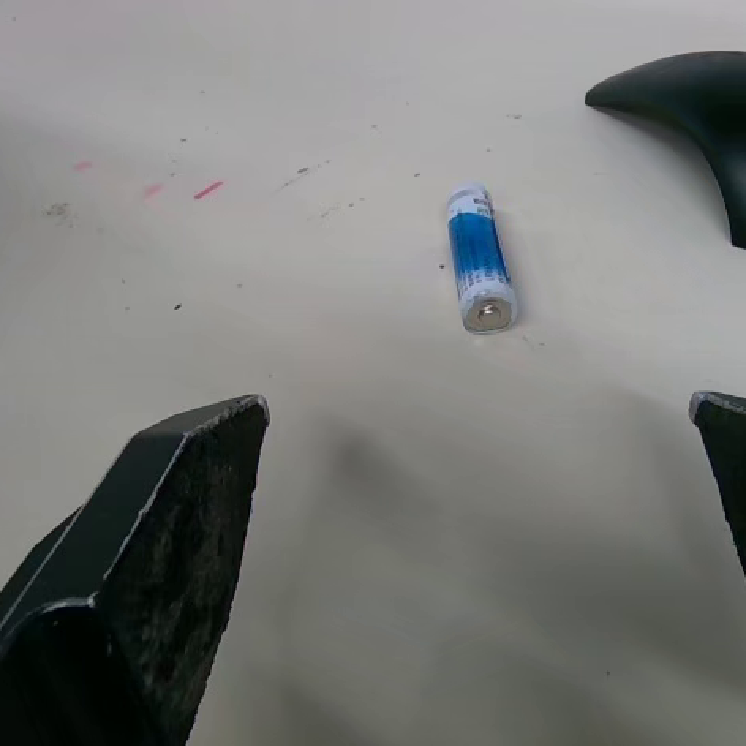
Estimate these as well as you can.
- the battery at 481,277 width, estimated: 1.3 centimetres
